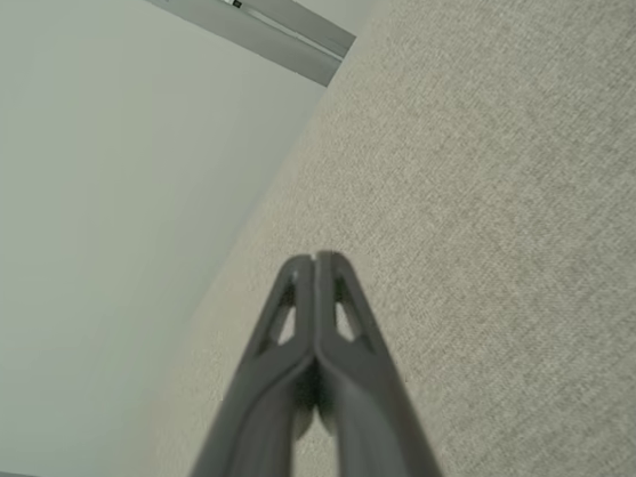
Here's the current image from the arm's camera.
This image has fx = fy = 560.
> I'd like the distance from the camera to point 316,218.
Looks like 32.7 cm.
> Is the distance from the camera to point 302,369 smaller than the distance from the camera to point 588,21? (Y/N)
Y.
> Give me the depth of point 62,103.
Depth: 65.7 cm.
> Find how much deeper point 605,258 is than point 305,357 in this image.
8.3 cm behind.
> Tell me how far into the scene point 255,376 sits, measured from the camera.
Around 7.7 cm.
> How much distance lies between point 305,357 and point 605,258, point to point?
It comes to 11.8 cm.
> How far is point 62,103 from point 588,21?
Roughly 61.7 cm in a straight line.
